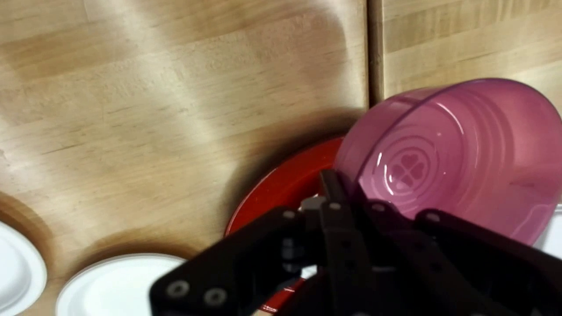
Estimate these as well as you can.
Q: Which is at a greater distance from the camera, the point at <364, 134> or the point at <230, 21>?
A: point at <230, 21>
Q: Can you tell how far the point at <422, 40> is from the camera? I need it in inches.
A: 10.3
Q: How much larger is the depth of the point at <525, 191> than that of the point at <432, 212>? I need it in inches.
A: 2.3
